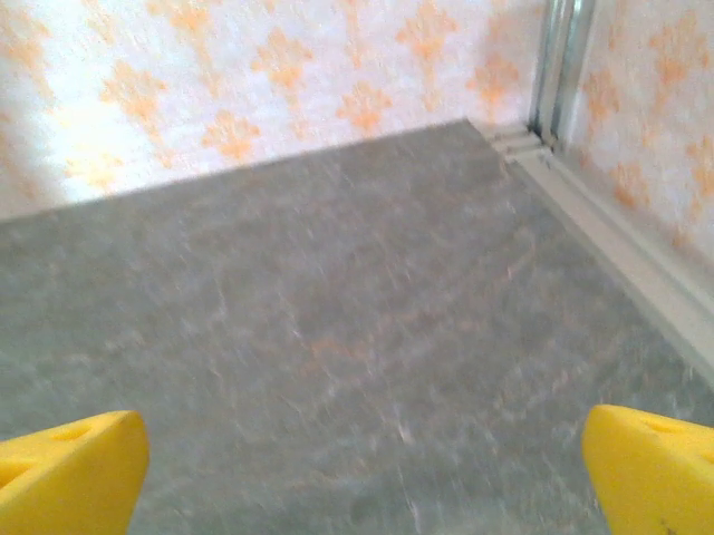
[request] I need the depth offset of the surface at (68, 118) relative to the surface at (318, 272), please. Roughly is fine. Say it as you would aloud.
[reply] Seven centimetres
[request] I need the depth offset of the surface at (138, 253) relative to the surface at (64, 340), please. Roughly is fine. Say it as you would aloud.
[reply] Seven centimetres
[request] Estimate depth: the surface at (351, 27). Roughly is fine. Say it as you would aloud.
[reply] Forty-one centimetres
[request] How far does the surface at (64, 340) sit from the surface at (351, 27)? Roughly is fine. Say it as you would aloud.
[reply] Thirty-six centimetres
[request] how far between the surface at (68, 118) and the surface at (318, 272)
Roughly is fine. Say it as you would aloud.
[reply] Twenty-nine centimetres
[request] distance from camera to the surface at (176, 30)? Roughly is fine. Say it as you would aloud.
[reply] Thirty-eight centimetres
